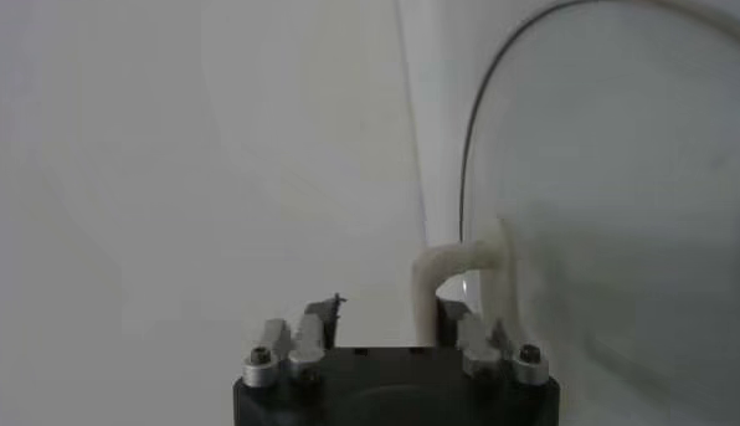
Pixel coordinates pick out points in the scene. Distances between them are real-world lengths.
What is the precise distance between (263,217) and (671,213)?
44.3 cm

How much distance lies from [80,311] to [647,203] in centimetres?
57.5

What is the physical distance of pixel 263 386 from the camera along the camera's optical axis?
142mm

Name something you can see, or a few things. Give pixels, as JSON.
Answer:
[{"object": "handle", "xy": [426, 281]}]

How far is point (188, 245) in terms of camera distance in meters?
0.50

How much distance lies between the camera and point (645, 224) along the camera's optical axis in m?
0.14

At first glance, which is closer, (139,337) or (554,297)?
(554,297)

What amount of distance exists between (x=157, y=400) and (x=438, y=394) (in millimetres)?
493

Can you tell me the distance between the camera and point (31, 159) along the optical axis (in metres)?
0.47

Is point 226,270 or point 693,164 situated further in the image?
point 226,270

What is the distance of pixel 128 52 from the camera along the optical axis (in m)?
0.48

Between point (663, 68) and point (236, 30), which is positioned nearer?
point (663, 68)

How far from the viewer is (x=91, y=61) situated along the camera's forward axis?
47.5 cm

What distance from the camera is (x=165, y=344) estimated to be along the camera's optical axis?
49.8 centimetres

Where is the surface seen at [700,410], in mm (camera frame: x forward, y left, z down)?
(129, -104, 62)

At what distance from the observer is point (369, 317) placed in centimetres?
53.2

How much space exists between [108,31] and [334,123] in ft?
0.95

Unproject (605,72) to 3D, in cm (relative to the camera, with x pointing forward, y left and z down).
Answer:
(15.2, -8.8, -5.2)
